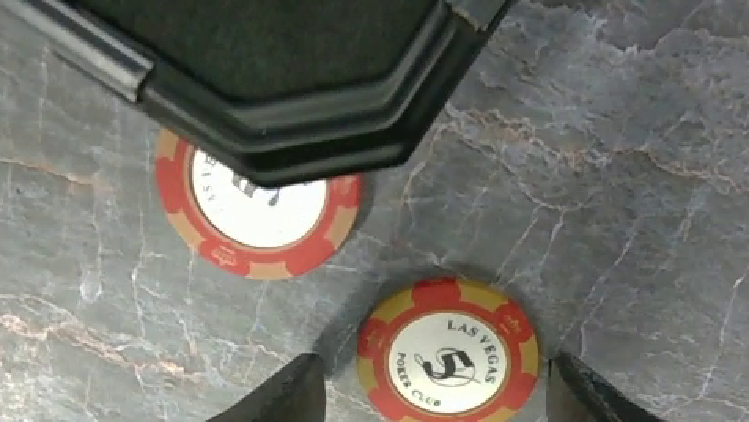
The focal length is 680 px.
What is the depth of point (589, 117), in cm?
12.7
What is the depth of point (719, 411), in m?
0.157
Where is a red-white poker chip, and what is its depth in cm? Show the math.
Pixel: (266, 232)
Opposite edges: (159, 192), (347, 237)
Apparent span = √((347 − 159)² + (237 − 192)²) = 193 px
Real span ≈ 3.8 cm
Distance from the camera = focal length × real span ÷ apparent span = 680 × 3.8 ÷ 193 = 13.4 cm
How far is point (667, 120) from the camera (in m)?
0.127
